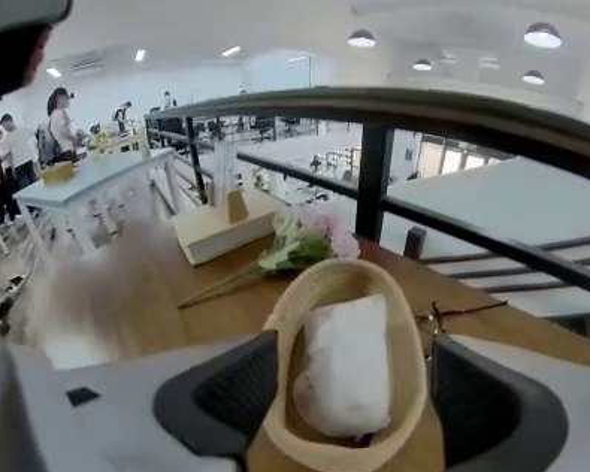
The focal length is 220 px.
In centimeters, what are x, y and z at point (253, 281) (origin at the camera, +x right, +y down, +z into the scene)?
(-7.3, 7.8, 40.0)

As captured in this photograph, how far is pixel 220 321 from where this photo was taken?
33.9 cm

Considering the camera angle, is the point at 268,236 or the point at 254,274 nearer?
the point at 254,274

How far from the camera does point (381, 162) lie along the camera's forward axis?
0.42 meters

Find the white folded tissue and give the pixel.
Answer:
(345, 368)

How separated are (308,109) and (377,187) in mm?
248

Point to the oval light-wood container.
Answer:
(326, 460)

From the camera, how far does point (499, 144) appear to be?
227 mm

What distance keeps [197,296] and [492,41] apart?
6592mm

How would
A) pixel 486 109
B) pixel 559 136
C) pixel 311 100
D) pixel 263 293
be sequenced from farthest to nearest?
pixel 311 100 > pixel 263 293 > pixel 486 109 > pixel 559 136

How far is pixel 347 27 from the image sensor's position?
12.920 ft

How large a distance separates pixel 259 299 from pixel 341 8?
19.856 ft

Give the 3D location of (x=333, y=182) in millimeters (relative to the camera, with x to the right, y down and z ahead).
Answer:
(110, -156, 645)

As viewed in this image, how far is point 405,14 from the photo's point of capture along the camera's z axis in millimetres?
3149

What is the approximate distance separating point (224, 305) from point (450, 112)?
470 mm

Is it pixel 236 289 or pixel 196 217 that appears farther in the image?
pixel 196 217

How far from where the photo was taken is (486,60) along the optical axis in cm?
310.0

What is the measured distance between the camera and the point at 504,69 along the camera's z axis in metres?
2.90

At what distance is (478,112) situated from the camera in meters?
0.23
